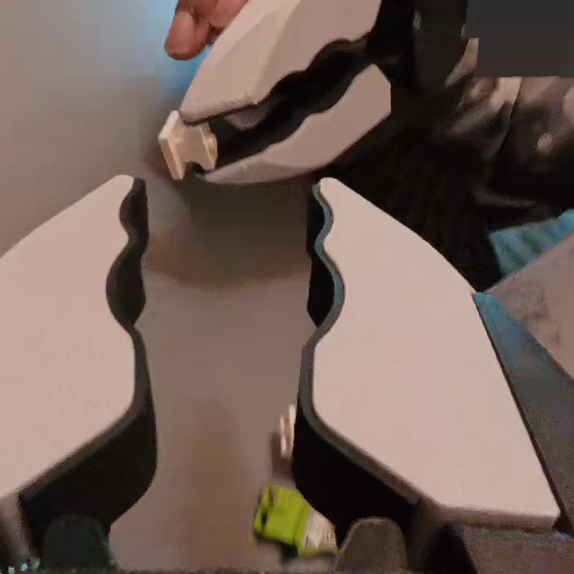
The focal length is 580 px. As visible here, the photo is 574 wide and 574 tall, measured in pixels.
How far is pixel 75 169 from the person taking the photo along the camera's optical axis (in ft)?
0.662

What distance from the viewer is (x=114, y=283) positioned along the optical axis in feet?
0.301

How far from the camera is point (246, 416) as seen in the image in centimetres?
22.3

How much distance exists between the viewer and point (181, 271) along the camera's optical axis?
0.224m

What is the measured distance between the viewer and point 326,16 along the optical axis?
7.12 inches

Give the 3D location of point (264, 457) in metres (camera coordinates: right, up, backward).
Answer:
(-0.011, -0.062, -0.223)

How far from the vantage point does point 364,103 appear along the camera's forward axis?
21.8cm

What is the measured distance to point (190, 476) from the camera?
19.5 cm

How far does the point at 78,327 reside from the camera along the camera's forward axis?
83 millimetres

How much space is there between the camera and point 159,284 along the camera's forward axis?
0.213 meters
